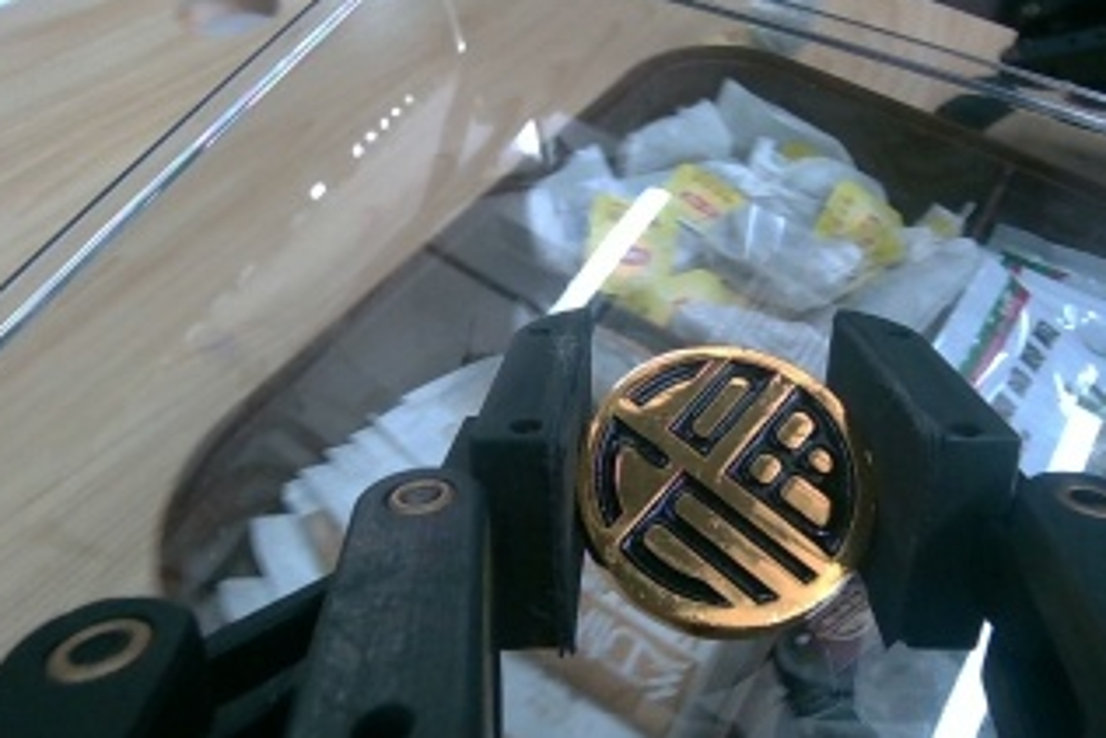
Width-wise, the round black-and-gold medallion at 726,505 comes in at 3.3 cm.
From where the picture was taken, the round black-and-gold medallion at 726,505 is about 9.1 cm away.
